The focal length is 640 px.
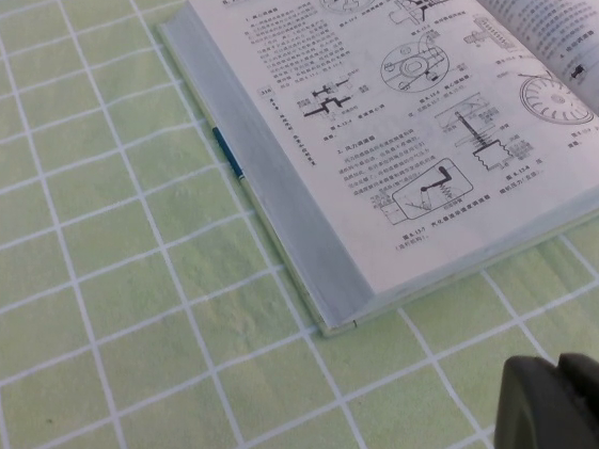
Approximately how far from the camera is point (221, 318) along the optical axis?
1.058ft

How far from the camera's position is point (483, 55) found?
0.391 meters

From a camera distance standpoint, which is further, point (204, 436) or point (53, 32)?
point (53, 32)

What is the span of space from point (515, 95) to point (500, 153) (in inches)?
1.72

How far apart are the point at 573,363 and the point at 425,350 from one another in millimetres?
208

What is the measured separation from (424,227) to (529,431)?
0.240 m

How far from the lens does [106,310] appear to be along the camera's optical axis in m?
0.328

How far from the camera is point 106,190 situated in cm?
37.4

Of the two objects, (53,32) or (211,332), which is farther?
(53,32)

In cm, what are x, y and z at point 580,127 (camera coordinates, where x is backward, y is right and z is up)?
(-35.2, 15.1, 5.2)

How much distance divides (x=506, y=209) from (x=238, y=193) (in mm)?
146

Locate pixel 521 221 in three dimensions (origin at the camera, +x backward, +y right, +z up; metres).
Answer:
(-0.322, 0.110, 0.002)

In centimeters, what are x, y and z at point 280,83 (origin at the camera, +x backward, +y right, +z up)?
(-40.0, -1.2, 8.7)

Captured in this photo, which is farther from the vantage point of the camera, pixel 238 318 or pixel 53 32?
pixel 53 32

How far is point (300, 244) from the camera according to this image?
338 millimetres

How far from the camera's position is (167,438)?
289 millimetres

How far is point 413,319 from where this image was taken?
32.0 centimetres

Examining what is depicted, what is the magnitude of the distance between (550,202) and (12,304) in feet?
0.913

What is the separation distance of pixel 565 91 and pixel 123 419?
0.294m

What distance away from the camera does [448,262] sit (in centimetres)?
31.3

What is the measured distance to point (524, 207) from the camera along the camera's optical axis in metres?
0.326
